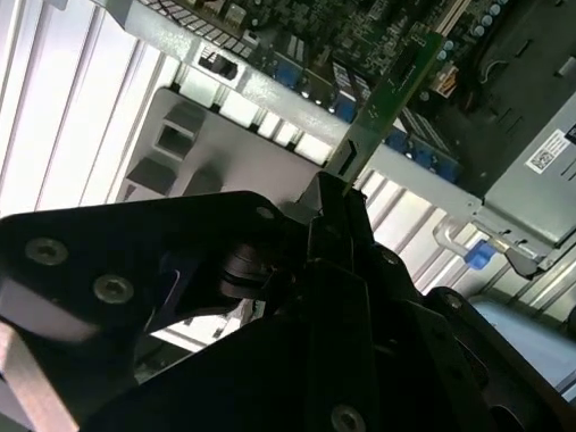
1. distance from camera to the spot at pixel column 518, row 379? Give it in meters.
0.096
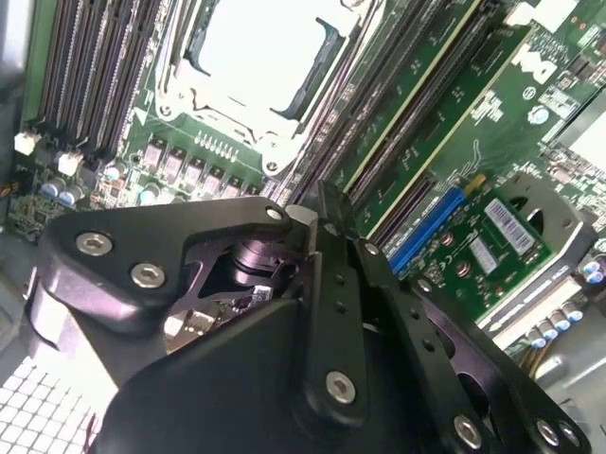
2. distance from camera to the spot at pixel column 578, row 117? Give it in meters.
0.165
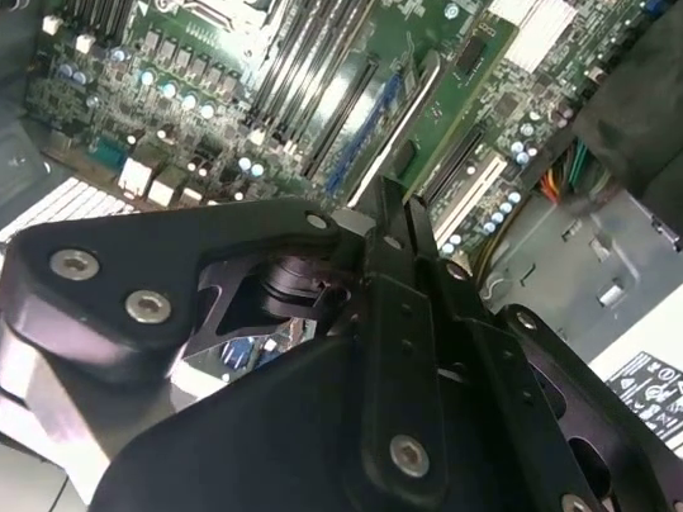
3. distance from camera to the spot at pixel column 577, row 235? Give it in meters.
0.280
